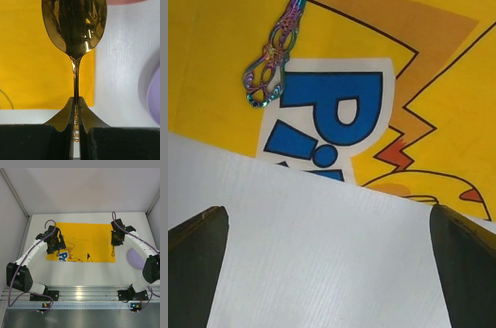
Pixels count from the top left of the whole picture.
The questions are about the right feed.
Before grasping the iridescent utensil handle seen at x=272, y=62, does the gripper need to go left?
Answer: yes
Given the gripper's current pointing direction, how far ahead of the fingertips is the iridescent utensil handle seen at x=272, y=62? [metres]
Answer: 0.110
